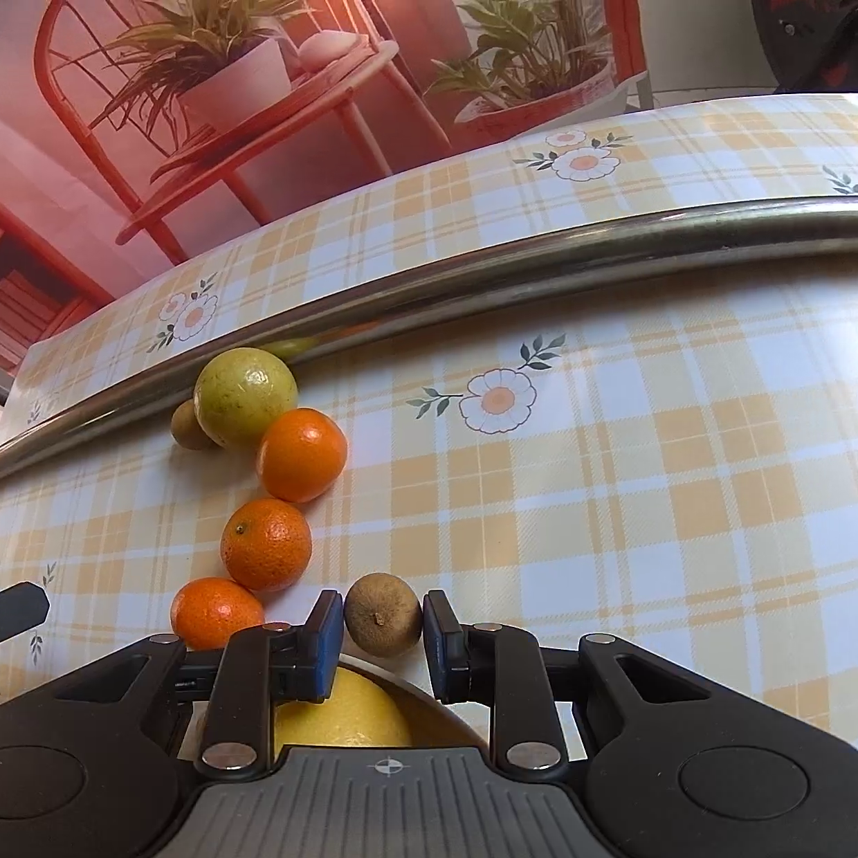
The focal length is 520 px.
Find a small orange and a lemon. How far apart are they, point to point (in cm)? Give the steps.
Small orange: at (304, 448), depth ≈ 19.6 cm
Lemon: at (242, 388), depth ≈ 20.9 cm
Gap across the image ≈ 3.9 cm
Depth gap = 20.9 - 19.6 = 1.3 cm
Total distance = sqrt(gap across the image^2 + depth gap^2) = sqrt(3.9^2 + 1.3^2) = 4.1 cm
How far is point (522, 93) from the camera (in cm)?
62.8
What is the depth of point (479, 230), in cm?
24.3
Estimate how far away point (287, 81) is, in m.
0.496
